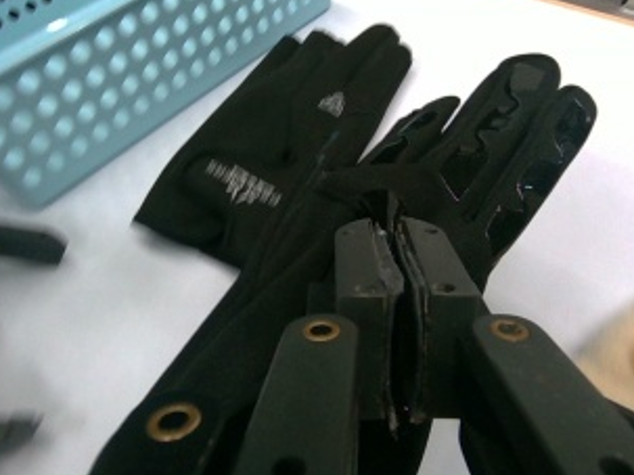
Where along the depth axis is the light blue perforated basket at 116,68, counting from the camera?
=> about 267 millimetres
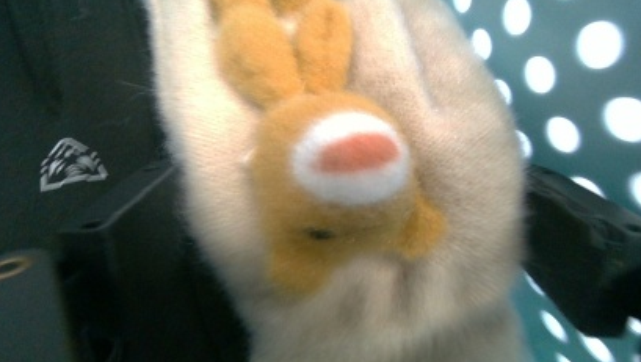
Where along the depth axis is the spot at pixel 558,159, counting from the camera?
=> about 74 millimetres
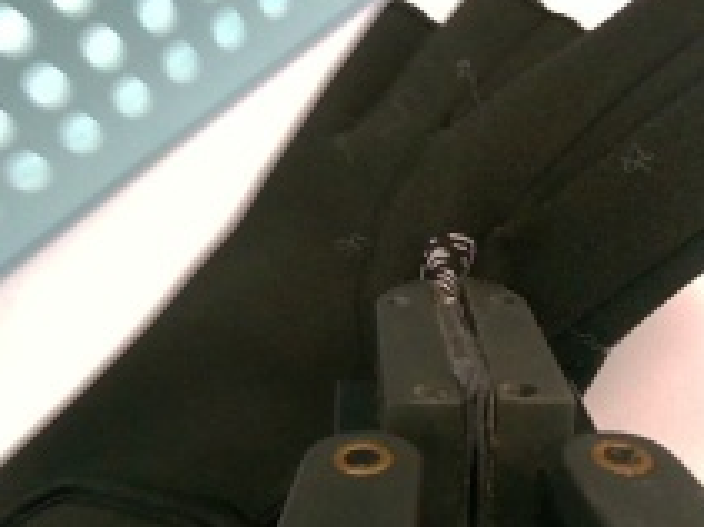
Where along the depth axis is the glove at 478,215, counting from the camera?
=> about 130 millimetres
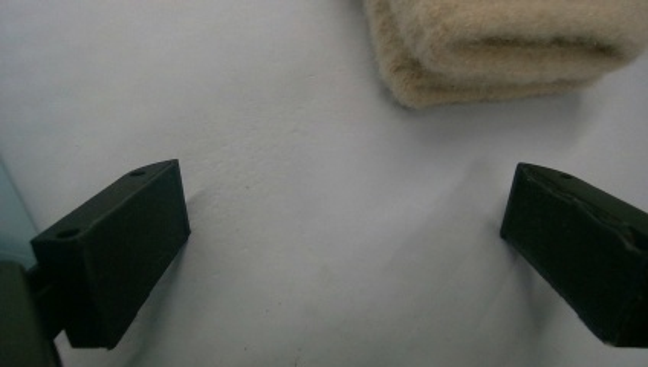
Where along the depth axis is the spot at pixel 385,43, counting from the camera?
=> about 104 millimetres
